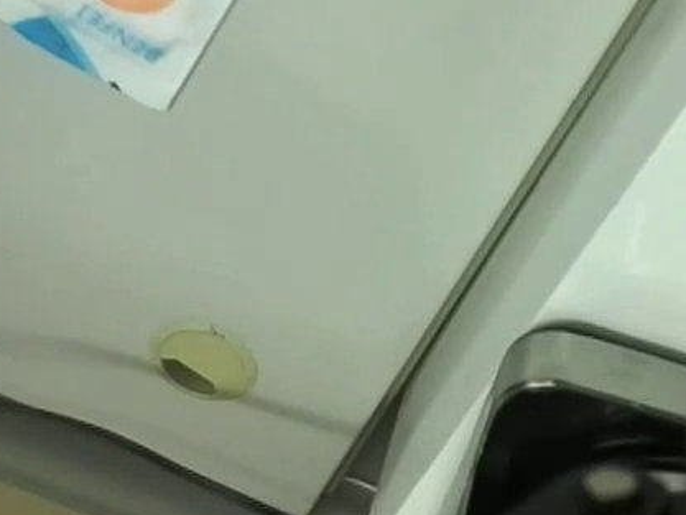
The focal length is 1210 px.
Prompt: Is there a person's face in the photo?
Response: No, there is no face in view.

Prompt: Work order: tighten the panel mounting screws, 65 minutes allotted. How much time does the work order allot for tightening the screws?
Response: 65 minutes

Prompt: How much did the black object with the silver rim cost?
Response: Can't tell from the photo.

Prompt: Farther one, the spot at <415, 379> or the point located at <597, 369>?
Response: The spot at <415, 379> is further.

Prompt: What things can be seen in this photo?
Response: A pale grey panel, a yellowish oval patch with a dark area, part of a printed sheet or packet, and a black object with a silver rim.

